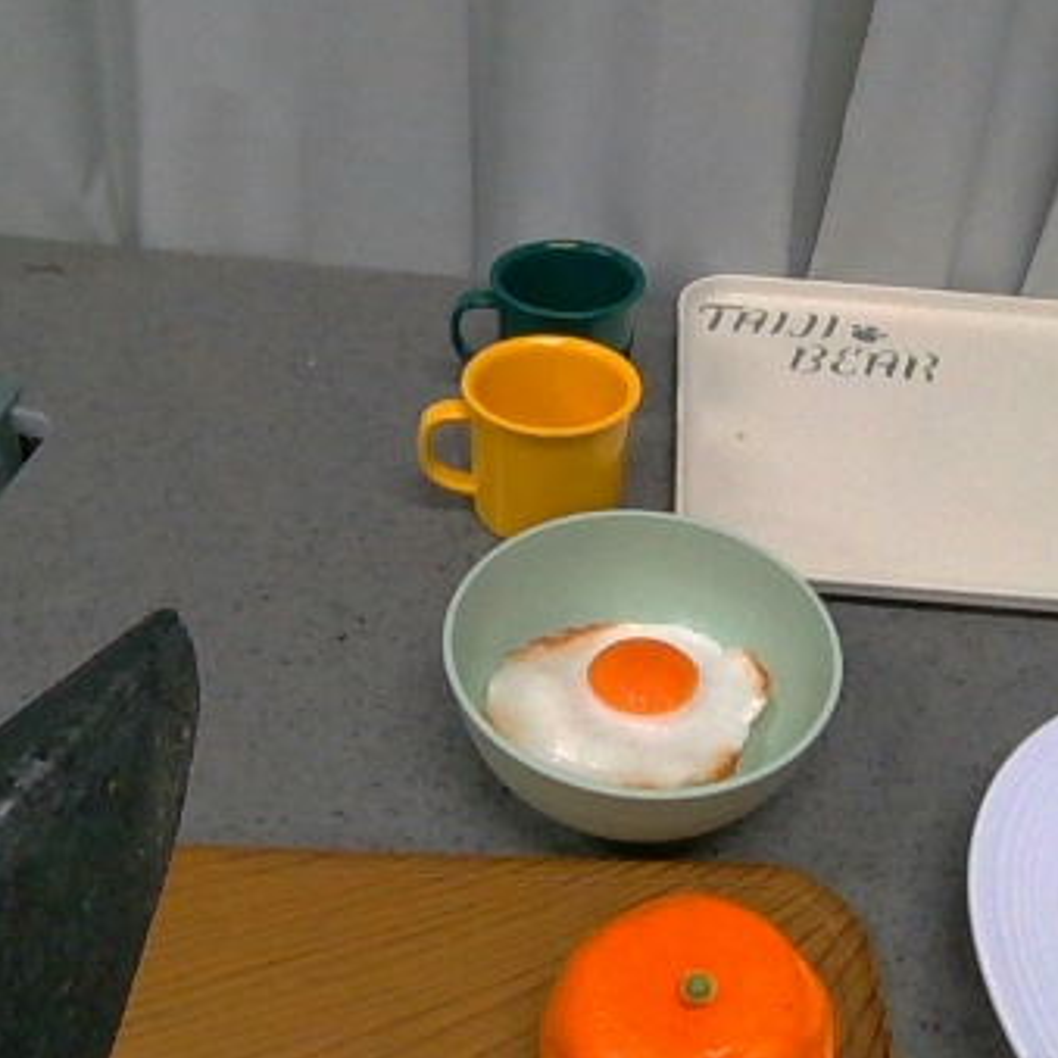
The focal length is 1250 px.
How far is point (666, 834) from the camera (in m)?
0.390
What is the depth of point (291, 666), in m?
0.480
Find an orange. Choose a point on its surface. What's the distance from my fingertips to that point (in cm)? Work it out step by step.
Where the fingertips would meet: pixel (717, 657), depth ≈ 10.2 cm
Orange: pixel (688, 1031), depth ≈ 29.3 cm
Ahead = object depth - fingertip depth = 29.3 - 10.2 = 19.1 cm
Right of the fingertips ≈ 1.3 cm
Down from the fingertips ≈ 12.4 cm
Straight-line distance = √(ahead² + right² + down²) = √(19.1² + 1.3² + 12.4²) = 22.8 cm
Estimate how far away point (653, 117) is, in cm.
69.1
